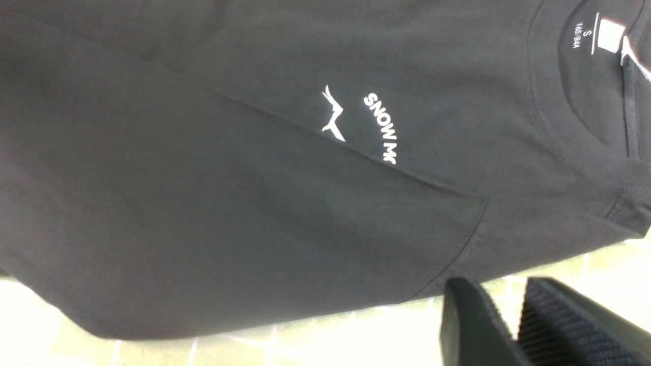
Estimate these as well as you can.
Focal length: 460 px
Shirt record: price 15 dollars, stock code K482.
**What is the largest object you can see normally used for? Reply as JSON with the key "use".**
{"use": "wearing as clothing"}

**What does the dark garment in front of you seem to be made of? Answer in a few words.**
Soft fabric, possibly cotton

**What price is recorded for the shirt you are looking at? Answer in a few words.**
15 dollars

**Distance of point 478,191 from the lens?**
0.319 meters.

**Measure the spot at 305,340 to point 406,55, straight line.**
0.209 meters.

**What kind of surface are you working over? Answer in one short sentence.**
It is a pale, cream-coloured surface with a pattern of thin white lines.

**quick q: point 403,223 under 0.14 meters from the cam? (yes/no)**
No.

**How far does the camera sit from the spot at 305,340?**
0.302 meters.

